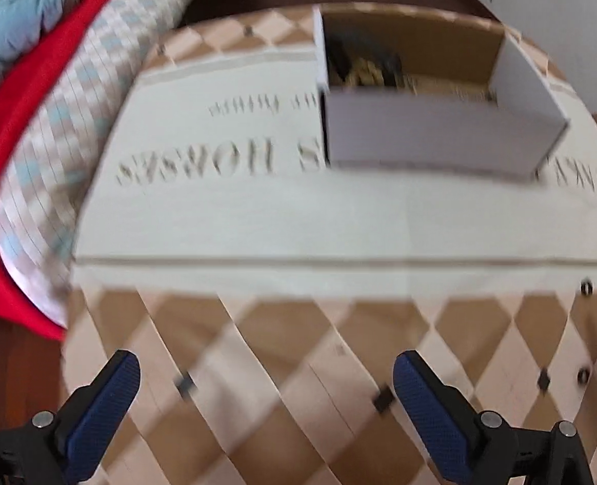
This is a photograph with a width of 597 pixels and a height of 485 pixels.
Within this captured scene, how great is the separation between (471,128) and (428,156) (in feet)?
0.132

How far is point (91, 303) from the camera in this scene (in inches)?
7.83

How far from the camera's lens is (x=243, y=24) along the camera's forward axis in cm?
33.3

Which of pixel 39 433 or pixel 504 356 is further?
pixel 504 356

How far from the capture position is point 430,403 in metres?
0.081

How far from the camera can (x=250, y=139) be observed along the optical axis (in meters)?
0.245

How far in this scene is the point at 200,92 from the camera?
0.918 feet

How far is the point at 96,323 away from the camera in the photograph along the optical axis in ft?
0.630

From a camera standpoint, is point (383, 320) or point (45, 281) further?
point (45, 281)

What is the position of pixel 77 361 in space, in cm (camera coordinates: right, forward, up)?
(-16.5, 18.1, -8.8)

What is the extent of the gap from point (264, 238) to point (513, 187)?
200mm

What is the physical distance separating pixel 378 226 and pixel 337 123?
0.071 meters

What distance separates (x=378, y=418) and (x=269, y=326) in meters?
0.086

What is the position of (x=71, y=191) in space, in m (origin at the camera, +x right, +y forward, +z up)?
(-0.259, 0.292, 0.064)

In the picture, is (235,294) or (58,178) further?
(58,178)

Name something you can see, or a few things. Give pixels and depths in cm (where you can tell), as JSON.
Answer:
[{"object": "table cloth", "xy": [314, 231], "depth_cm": 20.6}, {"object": "bed", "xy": [6, 93]}, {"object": "open white cardboard box", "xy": [442, 139], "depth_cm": 18.7}]

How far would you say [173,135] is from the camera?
0.258m

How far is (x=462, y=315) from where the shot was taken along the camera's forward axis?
0.573 feet
